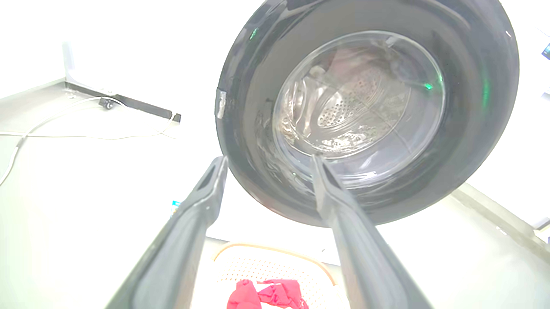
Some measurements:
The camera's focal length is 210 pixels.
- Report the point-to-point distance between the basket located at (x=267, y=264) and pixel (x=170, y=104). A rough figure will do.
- Approximately 0.87 m
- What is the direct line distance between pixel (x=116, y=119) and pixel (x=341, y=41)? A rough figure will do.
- Approximately 1.03 m
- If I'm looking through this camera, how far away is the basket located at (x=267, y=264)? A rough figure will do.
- Approximately 0.52 m
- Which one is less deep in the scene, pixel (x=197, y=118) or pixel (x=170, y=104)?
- Pixel (x=197, y=118)
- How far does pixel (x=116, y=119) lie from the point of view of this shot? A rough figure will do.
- Approximately 0.94 m
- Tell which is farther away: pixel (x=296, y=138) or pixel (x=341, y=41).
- Pixel (x=296, y=138)
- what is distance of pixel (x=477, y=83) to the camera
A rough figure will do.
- Approximately 0.31 m
